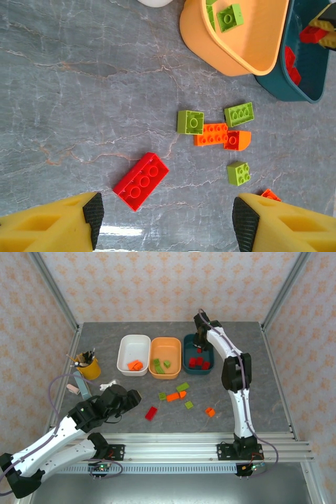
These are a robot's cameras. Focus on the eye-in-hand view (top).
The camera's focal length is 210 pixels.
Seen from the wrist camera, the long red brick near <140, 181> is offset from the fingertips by 3.2 centimeters left.
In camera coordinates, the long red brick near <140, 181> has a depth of 24.4 centimeters.
